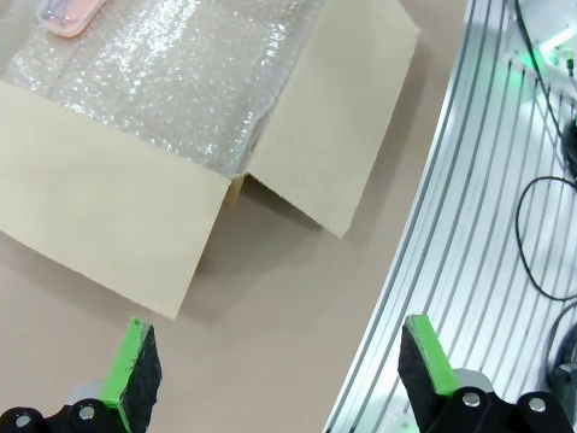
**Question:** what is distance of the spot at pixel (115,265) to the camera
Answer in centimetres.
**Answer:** It's 33.3 cm away.

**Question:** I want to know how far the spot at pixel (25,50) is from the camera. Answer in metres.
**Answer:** Around 0.392 m.

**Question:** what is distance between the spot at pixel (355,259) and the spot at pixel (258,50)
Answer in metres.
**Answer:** 0.230 m or so.

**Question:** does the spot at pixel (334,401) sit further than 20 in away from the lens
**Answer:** Nope.

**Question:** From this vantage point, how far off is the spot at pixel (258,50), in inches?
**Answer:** Looks like 16.6 in.

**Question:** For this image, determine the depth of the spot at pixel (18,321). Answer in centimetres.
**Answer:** Somewhere near 35.5 cm.

